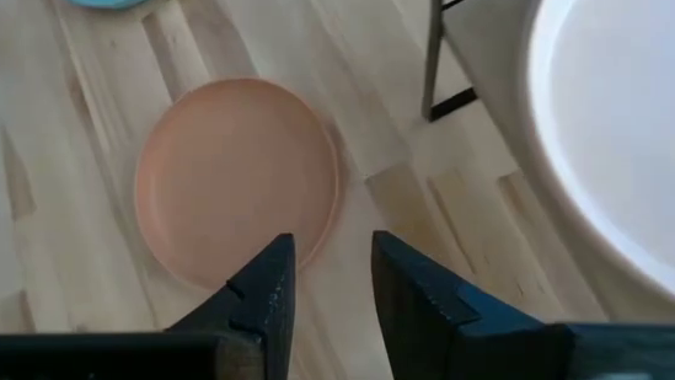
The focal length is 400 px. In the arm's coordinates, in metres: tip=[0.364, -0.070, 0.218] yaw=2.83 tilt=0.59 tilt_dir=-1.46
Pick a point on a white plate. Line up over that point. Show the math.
White plate: at (604, 51)
Spot straight below the gripper: (383, 249)
Error right in the image: about 0.106 m
Error up in the image: about 0.083 m
Image right, in the arm's axes = (cos(yaw), sin(yaw)) = (cos(2.83), sin(2.83)) = (-0.952, 0.307)
Image up, in the arm's axes = (-sin(yaw), cos(yaw)) = (-0.307, -0.952)
Move = error right * image right + error up * image up = 0.106 * (-0.952, 0.307) + 0.083 * (-0.307, -0.952) = (-0.126, -0.046) m
Target = tip + move = (0.364, -0.070) + (-0.126, -0.046) = (0.238, -0.116) m
Distance to move = sqrt((-0.126)^2 + (-0.046)^2) = 0.134 m
Lined up already (within 0.02 m)? 0.134 >= 0.02, so no
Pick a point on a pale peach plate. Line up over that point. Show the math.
Pale peach plate: at (237, 174)
Spot straight below the gripper: (383, 249)
Error right in the image: about -0.127 m
Error up in the image: about 0.067 m
Image right, in the arm's axes = (cos(yaw), sin(yaw)) = (cos(2.83), sin(2.83)) = (-0.952, 0.307)
Image up, in the arm's axes = (-sin(yaw), cos(yaw)) = (-0.307, -0.952)
Move = error right * image right + error up * image up = -0.127 * (-0.952, 0.307) + 0.067 * (-0.307, -0.952) = (0.100, -0.103) m
Target = tip + move = (0.364, -0.070) + (0.100, -0.103) = (0.464, -0.173) m
Distance to move = sqrt(0.100^2 + (-0.103)^2) = 0.144 m
Lined up already (within 0.02 m)? 0.144 >= 0.02, so no
